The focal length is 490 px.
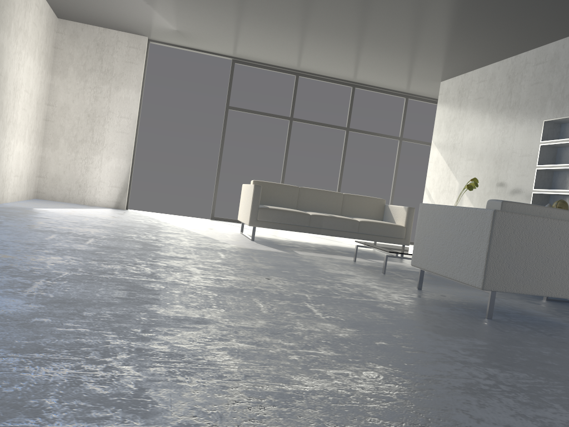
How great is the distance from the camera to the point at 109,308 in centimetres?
183

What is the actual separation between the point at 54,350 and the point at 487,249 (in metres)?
2.16

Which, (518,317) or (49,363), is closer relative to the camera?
(49,363)

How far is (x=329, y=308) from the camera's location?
7.83 feet

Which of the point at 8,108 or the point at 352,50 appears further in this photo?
the point at 352,50

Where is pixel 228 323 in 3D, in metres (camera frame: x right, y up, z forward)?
(-0.21, -0.42, 1.87)

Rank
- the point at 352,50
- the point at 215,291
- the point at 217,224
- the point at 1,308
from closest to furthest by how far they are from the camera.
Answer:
the point at 1,308 → the point at 215,291 → the point at 352,50 → the point at 217,224

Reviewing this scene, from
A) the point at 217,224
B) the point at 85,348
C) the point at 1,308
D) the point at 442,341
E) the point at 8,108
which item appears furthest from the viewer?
the point at 217,224

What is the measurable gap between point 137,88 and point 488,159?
15.9 feet

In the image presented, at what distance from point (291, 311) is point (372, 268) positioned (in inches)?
83.9

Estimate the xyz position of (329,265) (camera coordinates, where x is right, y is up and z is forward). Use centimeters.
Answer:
(37, -43, 404)

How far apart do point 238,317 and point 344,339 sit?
1.42ft

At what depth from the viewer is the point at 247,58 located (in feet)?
24.4

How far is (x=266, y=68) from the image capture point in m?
7.65

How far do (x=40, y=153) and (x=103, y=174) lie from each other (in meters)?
0.85

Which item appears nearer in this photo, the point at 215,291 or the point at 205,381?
the point at 205,381

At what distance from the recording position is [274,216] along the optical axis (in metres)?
5.21

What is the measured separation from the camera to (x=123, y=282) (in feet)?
7.63

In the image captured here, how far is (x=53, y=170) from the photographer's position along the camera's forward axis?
6.87 metres

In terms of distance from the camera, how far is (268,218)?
5.20 m

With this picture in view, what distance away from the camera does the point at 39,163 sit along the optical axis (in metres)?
6.82

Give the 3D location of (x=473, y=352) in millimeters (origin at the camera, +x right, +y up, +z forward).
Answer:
(742, -547, 1938)

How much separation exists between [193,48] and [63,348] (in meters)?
6.60
